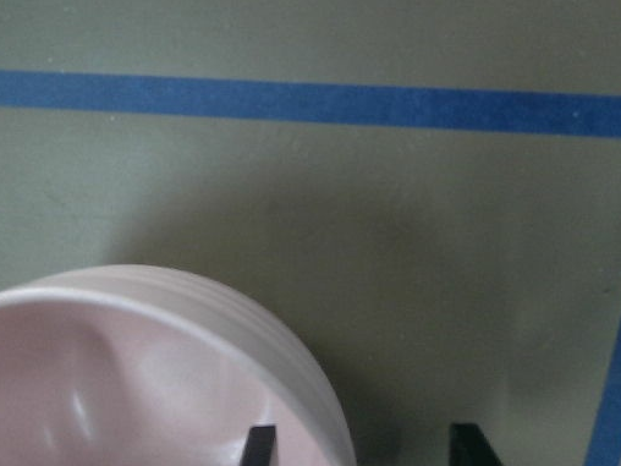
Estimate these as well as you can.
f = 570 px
Along the viewing direction, how far away is the spot at x=569, y=186? Use cm. Digits only. 14.1
Checking: how far is the spot at x=434, y=318 from my camera right now? Use cm. Digits only. 15.9
How much depth separates the spot at x=152, y=285 from the spot at x=262, y=230? Use cm. Digits only. 3.9
